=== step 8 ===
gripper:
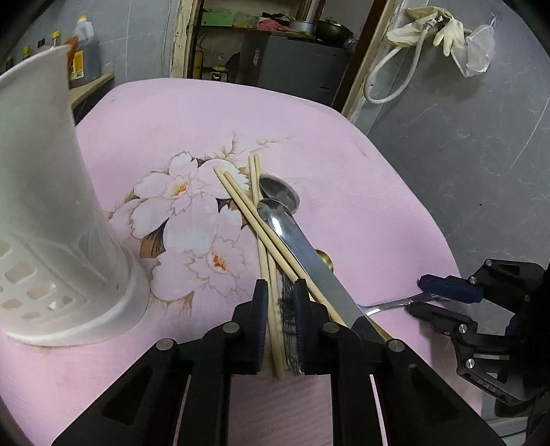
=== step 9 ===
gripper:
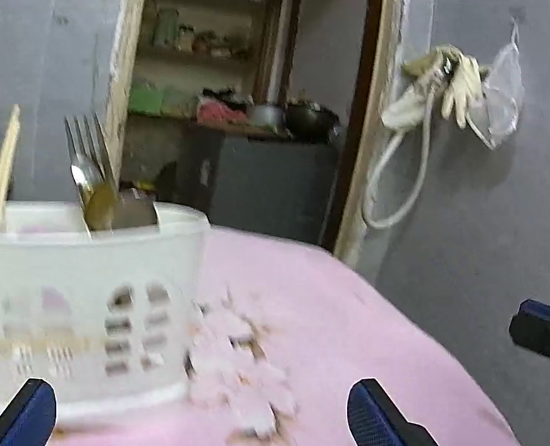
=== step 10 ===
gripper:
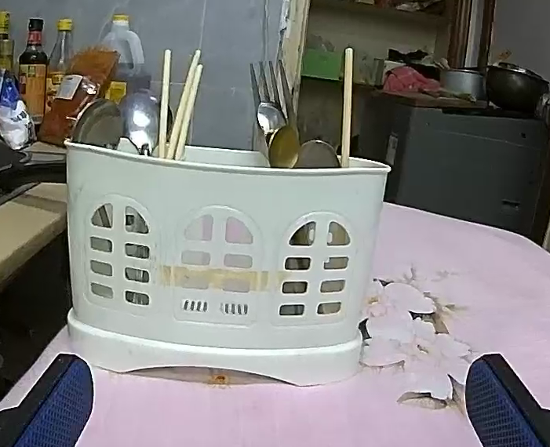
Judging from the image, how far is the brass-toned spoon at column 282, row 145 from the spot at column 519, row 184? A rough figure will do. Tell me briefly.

Around 133 cm, point to point.

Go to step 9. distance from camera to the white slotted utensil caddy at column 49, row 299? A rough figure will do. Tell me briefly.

16 cm, roughly.

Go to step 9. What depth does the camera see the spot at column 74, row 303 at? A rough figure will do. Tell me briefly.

Estimated at 17 cm.

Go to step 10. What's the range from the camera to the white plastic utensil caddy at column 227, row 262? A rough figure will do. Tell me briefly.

Roughly 25 cm.

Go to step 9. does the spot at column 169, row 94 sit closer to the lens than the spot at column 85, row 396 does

nope

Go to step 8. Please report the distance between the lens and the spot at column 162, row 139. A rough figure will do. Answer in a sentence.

The depth is 20 cm.

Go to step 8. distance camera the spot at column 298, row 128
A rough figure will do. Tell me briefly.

About 27 cm from the camera.

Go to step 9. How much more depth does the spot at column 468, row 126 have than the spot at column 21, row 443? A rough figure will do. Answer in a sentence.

The spot at column 468, row 126 is farther by 85 cm.

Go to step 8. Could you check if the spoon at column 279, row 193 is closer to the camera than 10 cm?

nope

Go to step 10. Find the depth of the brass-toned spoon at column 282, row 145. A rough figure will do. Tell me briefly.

About 28 cm.

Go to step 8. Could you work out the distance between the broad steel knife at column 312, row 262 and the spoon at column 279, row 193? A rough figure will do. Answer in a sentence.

My estimate is 7 cm.

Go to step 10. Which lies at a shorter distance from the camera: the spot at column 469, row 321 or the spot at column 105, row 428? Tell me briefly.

Closer: the spot at column 105, row 428

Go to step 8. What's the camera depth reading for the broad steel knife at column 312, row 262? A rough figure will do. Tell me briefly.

15 cm from the camera.

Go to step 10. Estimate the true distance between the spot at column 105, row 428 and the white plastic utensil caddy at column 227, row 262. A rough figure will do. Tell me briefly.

Around 11 cm, point to point.

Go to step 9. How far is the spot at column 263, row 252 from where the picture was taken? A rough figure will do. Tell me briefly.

Estimated at 57 cm.

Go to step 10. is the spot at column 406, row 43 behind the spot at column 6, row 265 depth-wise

yep

